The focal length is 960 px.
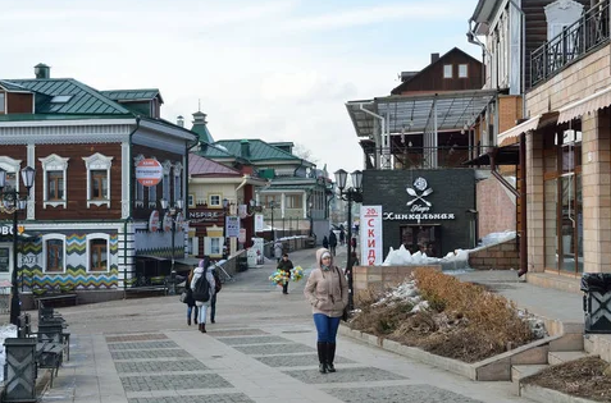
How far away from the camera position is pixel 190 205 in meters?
65.5

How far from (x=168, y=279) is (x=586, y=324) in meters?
31.6

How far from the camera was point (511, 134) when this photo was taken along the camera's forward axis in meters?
20.5

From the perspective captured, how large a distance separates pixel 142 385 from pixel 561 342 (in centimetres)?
546

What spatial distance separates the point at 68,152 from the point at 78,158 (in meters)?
0.51

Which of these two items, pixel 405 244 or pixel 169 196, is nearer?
pixel 405 244

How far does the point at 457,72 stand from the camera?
54.7 m

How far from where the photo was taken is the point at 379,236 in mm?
31225

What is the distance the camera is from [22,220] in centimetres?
4276

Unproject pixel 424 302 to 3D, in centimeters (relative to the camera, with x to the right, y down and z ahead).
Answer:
(203, 173, 1655)

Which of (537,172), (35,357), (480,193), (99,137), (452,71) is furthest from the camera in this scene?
(452,71)

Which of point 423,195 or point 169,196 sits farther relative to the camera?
point 169,196

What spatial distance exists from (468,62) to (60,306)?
1082 inches

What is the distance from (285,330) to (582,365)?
1135 cm

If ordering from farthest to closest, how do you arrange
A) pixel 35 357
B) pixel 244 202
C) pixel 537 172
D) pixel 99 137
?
pixel 244 202, pixel 99 137, pixel 537 172, pixel 35 357

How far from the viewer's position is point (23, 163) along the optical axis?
42802 mm

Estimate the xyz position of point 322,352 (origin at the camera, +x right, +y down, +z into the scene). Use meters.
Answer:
(0.23, 2.07, 13.25)

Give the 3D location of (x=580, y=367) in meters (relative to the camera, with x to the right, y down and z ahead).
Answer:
(3.00, 1.82, 10.64)

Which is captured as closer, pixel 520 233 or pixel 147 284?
pixel 520 233

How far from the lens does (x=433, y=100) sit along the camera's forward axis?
3079 centimetres

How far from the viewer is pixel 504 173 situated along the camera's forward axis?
32750mm

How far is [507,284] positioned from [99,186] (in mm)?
25896

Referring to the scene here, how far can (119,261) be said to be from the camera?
139ft
